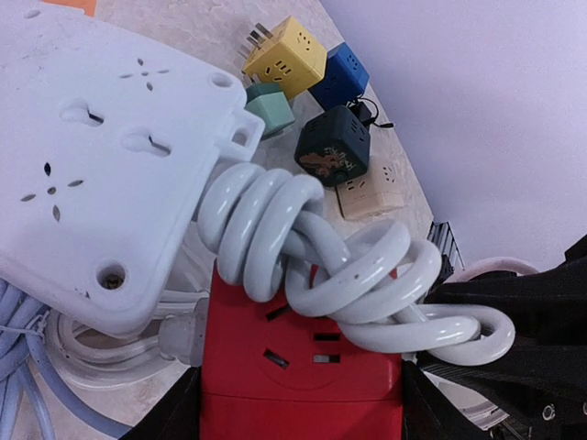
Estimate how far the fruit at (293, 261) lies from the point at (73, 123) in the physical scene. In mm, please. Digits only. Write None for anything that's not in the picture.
None
Find the big white power strip and give the pixel. Write None for anything that's not in the picture.
(101, 156)
Point to a red socket cube, then give the depth in mm. Write None for anything that's not in the picture.
(304, 368), 82 millimetres
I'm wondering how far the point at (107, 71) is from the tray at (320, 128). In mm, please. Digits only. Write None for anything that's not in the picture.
None
